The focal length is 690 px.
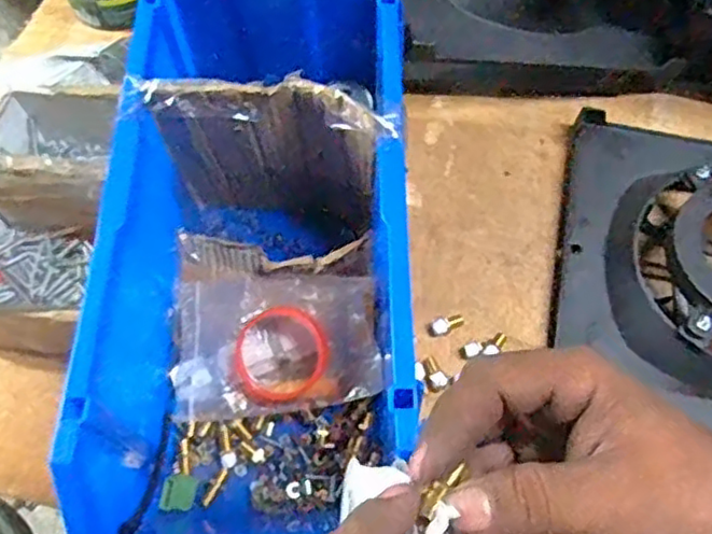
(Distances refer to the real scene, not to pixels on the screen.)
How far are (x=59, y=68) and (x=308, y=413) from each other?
43.3 cm

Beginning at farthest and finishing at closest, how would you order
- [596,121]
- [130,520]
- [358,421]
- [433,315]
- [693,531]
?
1. [596,121]
2. [433,315]
3. [358,421]
4. [130,520]
5. [693,531]

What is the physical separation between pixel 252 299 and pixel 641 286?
1.047 feet

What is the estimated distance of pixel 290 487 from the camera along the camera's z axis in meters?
0.527

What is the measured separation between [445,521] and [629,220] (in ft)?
1.454

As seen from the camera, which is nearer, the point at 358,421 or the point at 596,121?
the point at 358,421

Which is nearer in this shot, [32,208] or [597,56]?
[32,208]

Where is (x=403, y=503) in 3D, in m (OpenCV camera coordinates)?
(0.016, 0.077, 0.228)

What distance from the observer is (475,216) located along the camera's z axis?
64.0cm

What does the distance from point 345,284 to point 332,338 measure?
0.043 metres

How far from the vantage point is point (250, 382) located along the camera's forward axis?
527 mm

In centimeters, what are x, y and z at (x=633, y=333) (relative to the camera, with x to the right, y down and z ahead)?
(23.2, 5.5, 56.7)

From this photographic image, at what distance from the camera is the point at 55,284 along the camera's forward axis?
1.998ft

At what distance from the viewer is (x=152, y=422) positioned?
0.525 meters

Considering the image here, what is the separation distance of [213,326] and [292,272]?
0.077m

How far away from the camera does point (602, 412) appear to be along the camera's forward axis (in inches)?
9.24

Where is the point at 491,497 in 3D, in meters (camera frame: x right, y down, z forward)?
(0.044, 0.074, 0.225)

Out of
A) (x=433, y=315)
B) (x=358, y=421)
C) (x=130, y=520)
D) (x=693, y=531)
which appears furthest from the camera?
(x=433, y=315)

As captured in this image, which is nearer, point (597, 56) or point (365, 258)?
point (365, 258)

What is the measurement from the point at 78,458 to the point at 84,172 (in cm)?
26.4

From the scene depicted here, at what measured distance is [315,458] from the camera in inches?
21.06

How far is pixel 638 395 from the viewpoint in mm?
240

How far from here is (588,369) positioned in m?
0.242
